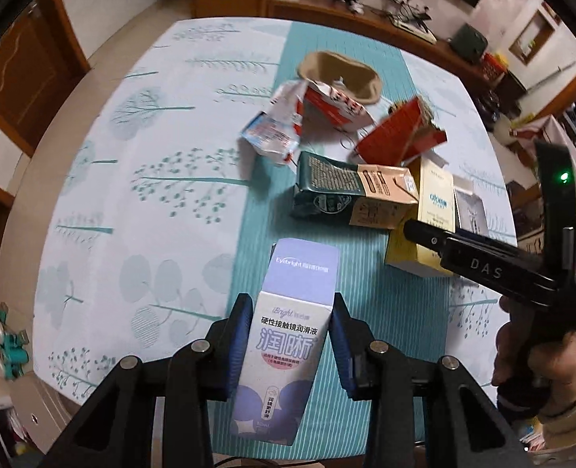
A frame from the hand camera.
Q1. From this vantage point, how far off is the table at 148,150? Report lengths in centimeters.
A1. Its depth is about 22.5 centimeters.

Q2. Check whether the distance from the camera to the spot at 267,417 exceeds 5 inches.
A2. no

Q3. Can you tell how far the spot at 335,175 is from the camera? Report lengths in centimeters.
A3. 18.3 centimeters from the camera.

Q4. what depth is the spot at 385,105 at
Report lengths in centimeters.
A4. I'd say 28.7 centimeters.

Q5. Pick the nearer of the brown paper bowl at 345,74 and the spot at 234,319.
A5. The spot at 234,319 is closer to the camera.

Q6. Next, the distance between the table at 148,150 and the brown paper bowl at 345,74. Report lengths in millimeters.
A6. My estimate is 259 millimeters.

